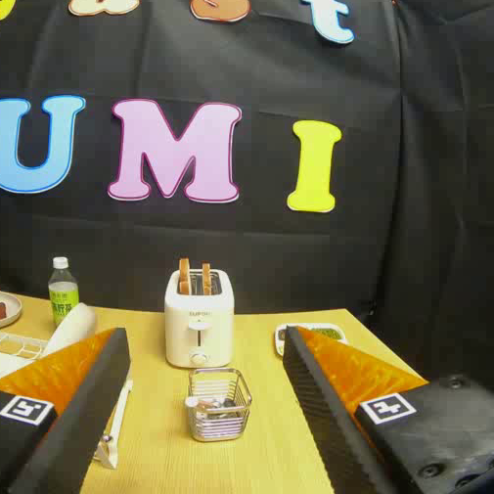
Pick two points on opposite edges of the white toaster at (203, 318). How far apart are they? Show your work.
Real size ≈ 11.2 cm
Edge pixels: (164, 318), (233, 318)
Size in pixels = 233 - 164 = 69 px
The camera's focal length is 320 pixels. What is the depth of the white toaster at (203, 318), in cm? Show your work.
Depth = focal length * real size / size in pixels = 320 * 11.2 / 69 = 51.9 cm
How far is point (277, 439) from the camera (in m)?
0.311
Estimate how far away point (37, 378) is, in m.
0.084
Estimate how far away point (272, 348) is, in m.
0.590
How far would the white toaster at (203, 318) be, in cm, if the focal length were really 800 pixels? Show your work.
Depth = focal length * real size / size in pixels = 800 * 11.2 / 69 = 129.9 cm
